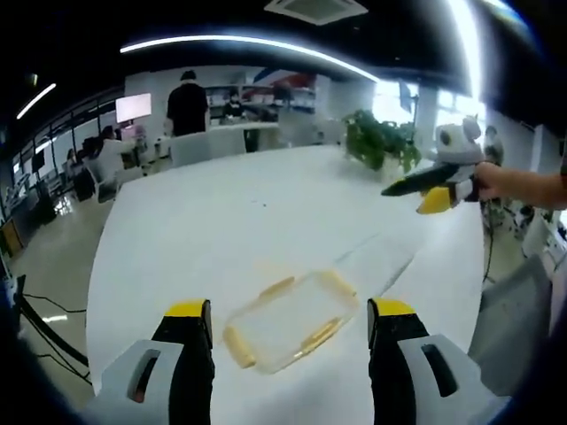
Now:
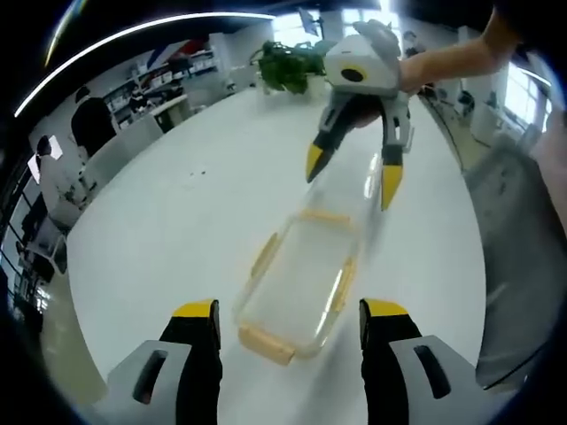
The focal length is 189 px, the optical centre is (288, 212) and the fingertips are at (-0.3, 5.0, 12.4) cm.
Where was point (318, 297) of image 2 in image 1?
[295, 334]
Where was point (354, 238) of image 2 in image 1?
[349, 310]
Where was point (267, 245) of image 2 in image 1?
[280, 282]
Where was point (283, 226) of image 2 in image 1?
[302, 275]
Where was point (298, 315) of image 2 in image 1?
[273, 339]
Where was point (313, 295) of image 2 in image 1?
[293, 331]
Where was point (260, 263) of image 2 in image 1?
[270, 293]
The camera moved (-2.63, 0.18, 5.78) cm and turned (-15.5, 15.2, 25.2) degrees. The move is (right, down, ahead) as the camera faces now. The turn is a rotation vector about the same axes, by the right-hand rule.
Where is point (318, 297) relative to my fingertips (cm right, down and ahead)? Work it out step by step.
In image 1: (295, 334)
Lens distortion: too large to triangulate
Estimated depth ≈ 19.2 cm
Right of the camera ≈ 3.3 cm
Down from the camera ≈ 9.4 cm
From the fingertips = (right, down, depth) − fingertips = (3.3, 9.4, 19.2) − (-0.3, 5.0, 12.4) = (3.6, 4.4, 6.8) cm
Would closing now pinch that exact spot? no
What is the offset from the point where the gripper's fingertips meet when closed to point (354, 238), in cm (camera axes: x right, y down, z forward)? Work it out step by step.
In image 1: (349, 310)
Lens distortion: too large to triangulate
Estimated depth ≈ 23.7 cm
Right of the camera ≈ 8.7 cm
Down from the camera ≈ 3.4 cm
From the fingertips = (right, down, depth) − fingertips = (8.7, 3.4, 23.7) − (-0.3, 5.0, 12.4) = (9.0, -1.6, 11.3) cm
Would closing now pinch that exact spot? no
